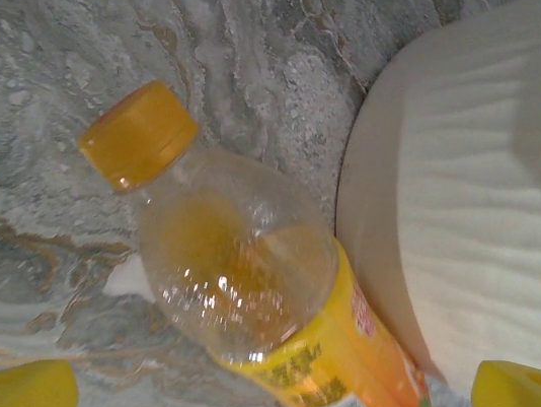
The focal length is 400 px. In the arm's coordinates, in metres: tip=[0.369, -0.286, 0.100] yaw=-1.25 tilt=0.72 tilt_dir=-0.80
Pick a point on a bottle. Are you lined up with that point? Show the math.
Bottle: pixel (249, 273)
Where the gripper would land, going straight down: (185, 325)
Offset right in the picture ≈ 0.015 m
Offset up in the picture ≈ 0.017 m
Picture right, in the arm's axes = (cos(yaw), sin(yaw)) = (cos(-1.25), sin(-1.25)) = (0.315, -0.949)
Picture up, in the arm's axes = (-sin(yaw), cos(yaw)) = (0.949, 0.315)
Move = offset right × picture right + offset up × picture up = 0.015 × (0.315, -0.949) + 0.017 × (0.949, 0.315) = (0.021, -0.009) m
Goal = tip + move = (0.369, -0.286) + (0.021, -0.009) = (0.390, -0.295) m
Distance to move = √(0.021² + (-0.009)²) = 0.023 m
Lined up (within 0.02 m)? 0.023 ≥ 0.02, so no
